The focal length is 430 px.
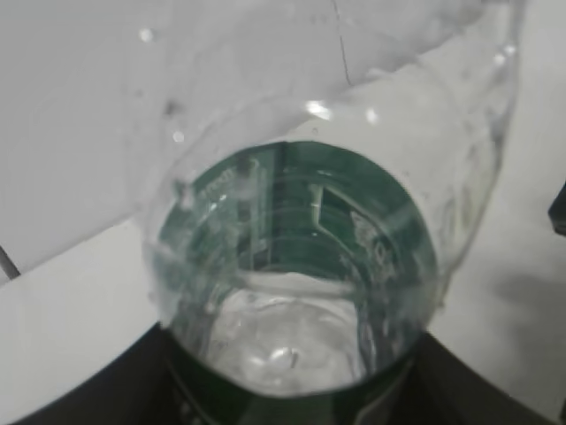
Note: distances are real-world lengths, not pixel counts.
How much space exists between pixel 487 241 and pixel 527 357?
0.280ft

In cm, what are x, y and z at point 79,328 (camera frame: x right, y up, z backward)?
(-14.0, -8.9, -30.1)

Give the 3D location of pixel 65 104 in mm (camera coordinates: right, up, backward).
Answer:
(-184, 78, -370)

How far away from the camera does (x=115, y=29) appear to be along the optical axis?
37.8 cm

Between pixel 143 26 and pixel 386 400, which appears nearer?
pixel 386 400

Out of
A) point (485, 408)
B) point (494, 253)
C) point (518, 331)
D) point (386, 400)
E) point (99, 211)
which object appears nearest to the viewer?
point (485, 408)

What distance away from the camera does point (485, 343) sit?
21.6cm

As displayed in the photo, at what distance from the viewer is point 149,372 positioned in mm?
79

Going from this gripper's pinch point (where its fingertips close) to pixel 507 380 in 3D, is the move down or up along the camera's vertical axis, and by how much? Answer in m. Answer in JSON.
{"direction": "down", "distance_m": 0.050}

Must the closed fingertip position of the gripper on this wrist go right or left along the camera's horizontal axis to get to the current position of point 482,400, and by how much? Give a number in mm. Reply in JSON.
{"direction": "right", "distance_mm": 31}

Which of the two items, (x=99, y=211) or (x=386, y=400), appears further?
(x=99, y=211)

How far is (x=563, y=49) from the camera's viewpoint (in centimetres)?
50.1

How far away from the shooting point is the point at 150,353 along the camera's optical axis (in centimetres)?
8.5

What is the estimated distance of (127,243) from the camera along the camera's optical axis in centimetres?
38.3

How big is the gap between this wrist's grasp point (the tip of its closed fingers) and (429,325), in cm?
14.0

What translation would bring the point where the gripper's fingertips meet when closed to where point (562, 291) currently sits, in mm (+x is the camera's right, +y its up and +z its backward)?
(144, -17, -109)

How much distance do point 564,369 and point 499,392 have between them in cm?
15.6

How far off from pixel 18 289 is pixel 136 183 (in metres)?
0.130

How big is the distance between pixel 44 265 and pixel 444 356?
1.262 ft

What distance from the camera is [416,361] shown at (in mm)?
86

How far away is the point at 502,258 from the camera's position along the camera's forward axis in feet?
0.848

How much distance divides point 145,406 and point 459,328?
0.197 metres

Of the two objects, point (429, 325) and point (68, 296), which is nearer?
point (429, 325)

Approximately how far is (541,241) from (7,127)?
39.2 cm

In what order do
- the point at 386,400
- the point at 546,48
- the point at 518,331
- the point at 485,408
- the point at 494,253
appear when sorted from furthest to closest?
the point at 546,48 > the point at 494,253 > the point at 518,331 > the point at 386,400 > the point at 485,408

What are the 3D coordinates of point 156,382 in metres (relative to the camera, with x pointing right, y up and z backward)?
(-0.022, -0.032, -0.076)

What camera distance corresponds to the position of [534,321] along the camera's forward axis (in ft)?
0.718
